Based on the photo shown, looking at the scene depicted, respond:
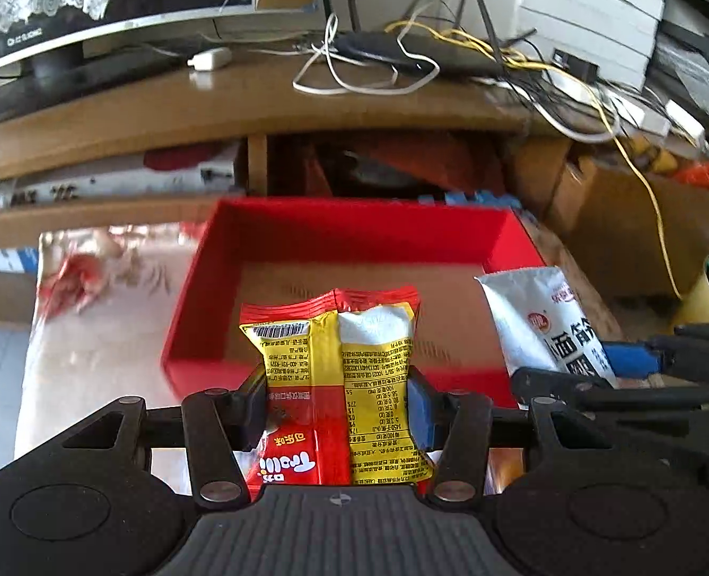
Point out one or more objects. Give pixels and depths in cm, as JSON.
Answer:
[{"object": "wooden TV stand", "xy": [213, 117], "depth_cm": 32.9}, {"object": "red box", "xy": [341, 238], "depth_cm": 36.9}, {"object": "cardboard box", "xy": [637, 222], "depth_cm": 46.5}, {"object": "floral tablecloth", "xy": [90, 328], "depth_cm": 29.7}]

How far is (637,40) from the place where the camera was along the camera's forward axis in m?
0.590

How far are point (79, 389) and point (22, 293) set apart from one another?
0.400m

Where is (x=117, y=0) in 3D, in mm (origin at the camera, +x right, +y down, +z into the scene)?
(-322, -396, 363)

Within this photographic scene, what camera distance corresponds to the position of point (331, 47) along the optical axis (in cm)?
49.9

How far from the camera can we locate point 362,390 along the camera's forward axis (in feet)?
0.426

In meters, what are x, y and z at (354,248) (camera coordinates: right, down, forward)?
(0.000, -0.038, 0.377)

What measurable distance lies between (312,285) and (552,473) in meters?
0.313

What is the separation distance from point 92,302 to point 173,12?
1.306 ft

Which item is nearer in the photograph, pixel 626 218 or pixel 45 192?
pixel 45 192

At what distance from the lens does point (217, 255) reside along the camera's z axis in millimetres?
317

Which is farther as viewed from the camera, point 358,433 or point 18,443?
point 18,443

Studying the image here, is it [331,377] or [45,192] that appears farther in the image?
[45,192]

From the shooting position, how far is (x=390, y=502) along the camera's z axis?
6.0 cm

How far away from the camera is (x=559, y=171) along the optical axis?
0.517 m

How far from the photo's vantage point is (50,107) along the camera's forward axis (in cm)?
38.0

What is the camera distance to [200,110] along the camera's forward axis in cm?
34.1

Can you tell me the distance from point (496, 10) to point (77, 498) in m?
0.864
